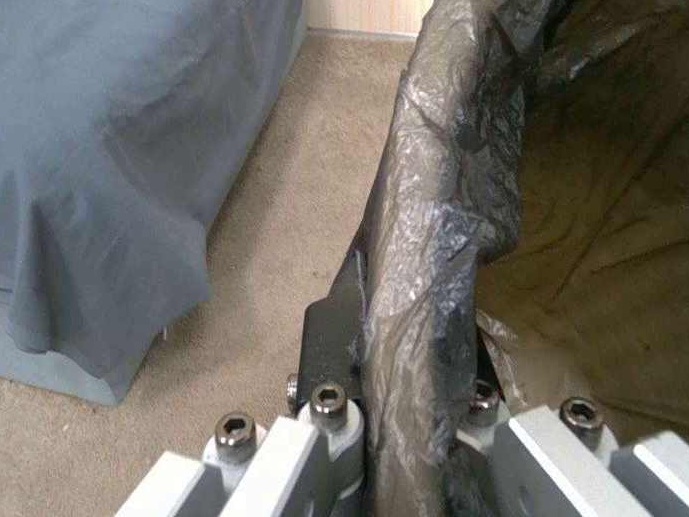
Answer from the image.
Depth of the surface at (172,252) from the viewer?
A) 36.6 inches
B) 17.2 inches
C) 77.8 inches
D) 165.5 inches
B
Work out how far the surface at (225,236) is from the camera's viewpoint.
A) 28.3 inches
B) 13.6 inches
A
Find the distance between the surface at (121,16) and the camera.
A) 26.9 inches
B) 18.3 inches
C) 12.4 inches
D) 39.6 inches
B
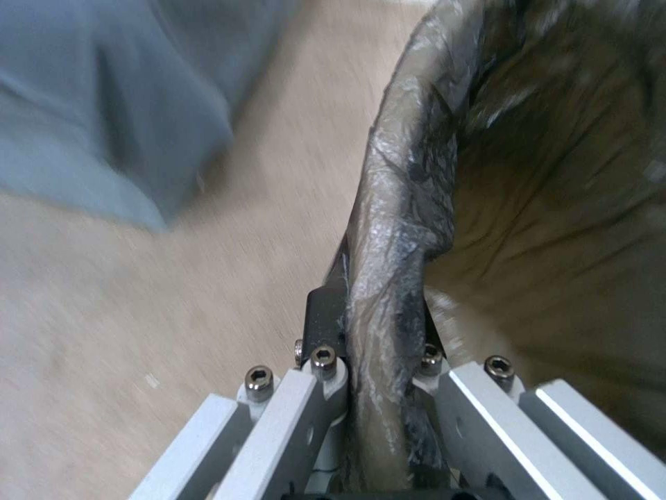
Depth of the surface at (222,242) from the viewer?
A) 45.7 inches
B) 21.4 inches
B
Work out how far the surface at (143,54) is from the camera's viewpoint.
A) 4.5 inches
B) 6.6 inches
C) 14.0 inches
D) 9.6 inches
C
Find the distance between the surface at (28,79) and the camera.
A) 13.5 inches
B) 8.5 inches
A
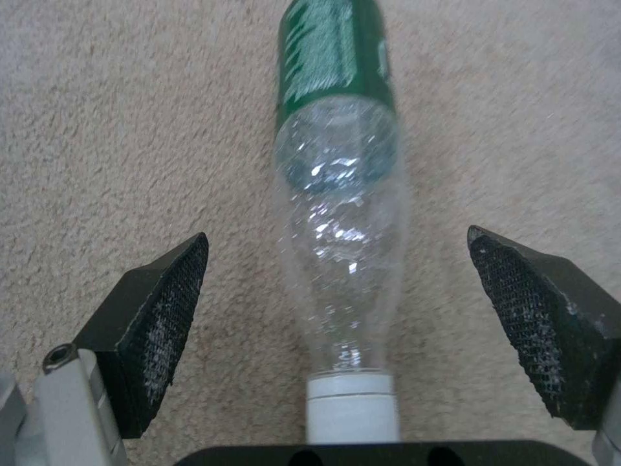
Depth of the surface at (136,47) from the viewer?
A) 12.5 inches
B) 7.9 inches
B
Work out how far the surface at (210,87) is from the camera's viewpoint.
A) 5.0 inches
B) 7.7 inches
B
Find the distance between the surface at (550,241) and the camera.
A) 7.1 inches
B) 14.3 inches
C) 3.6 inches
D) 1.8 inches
A
